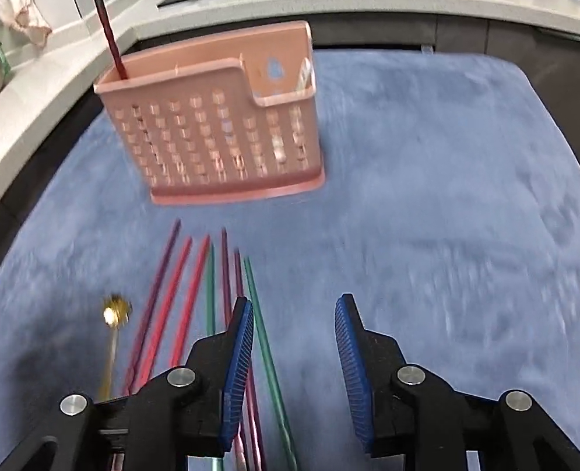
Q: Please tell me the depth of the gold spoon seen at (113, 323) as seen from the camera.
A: Around 0.287 meters
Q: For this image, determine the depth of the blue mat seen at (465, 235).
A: Around 0.295 meters
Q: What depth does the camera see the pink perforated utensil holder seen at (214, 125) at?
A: Around 0.288 meters
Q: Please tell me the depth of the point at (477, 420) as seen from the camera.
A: Around 0.067 meters
